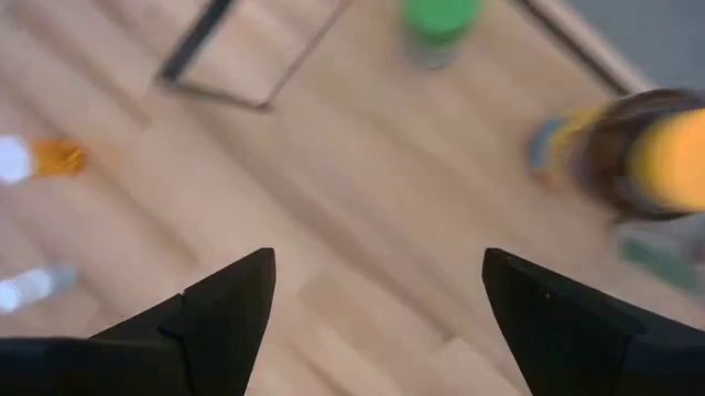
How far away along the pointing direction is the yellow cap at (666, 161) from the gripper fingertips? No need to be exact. 2 inches.
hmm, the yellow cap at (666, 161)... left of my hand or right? Right.
